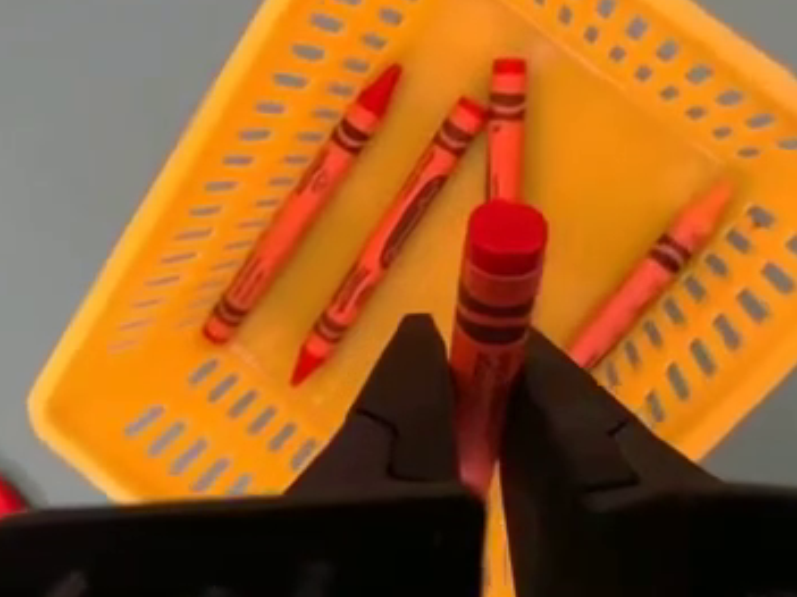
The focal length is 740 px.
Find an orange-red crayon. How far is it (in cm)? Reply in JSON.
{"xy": [359, 121], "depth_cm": 18.2}
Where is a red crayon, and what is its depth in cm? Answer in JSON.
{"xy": [512, 71], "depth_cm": 17.1}
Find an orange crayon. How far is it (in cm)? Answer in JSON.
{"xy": [686, 234], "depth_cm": 17.0}
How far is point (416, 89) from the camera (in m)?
0.184
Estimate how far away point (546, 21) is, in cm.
16.9
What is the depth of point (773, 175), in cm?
15.5
